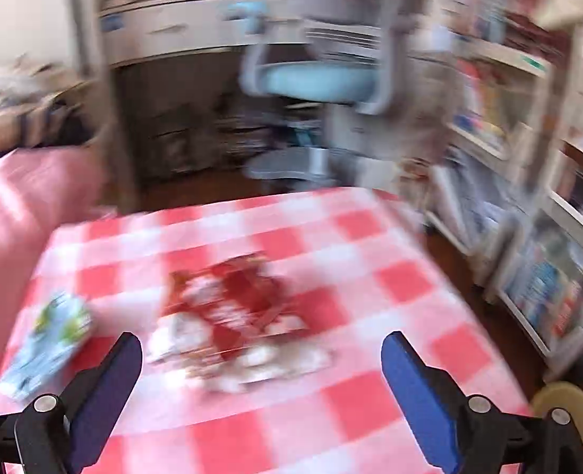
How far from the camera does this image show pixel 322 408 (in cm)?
23.7

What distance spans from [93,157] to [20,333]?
1.563 feet

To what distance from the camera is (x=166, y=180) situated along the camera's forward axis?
4.592 feet

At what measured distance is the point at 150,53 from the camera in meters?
0.90

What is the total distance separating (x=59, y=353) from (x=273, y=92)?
28.84 inches

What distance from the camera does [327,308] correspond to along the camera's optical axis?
0.32 meters

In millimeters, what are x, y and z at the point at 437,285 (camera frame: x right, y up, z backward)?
(167, -54, -343)

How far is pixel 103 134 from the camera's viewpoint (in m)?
0.82

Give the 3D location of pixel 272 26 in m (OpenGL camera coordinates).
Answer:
(-0.050, 0.736, -0.976)

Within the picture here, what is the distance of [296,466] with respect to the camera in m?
0.20

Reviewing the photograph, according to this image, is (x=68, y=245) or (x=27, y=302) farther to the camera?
(x=68, y=245)

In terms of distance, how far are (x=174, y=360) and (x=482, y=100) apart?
910mm

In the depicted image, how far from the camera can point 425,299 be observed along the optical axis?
0.33 metres

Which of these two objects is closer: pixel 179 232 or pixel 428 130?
pixel 179 232

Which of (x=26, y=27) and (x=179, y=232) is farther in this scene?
(x=26, y=27)

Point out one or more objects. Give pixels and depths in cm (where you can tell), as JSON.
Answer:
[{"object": "cloth", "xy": [262, 460], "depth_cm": 20.0}, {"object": "flat blue-green packet", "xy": [49, 343], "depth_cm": 22.3}, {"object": "wrapper", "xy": [240, 295], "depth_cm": 28.5}, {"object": "yellow plastic bin", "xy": [575, 412]}]

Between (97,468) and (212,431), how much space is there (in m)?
0.10

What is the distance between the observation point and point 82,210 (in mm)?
512
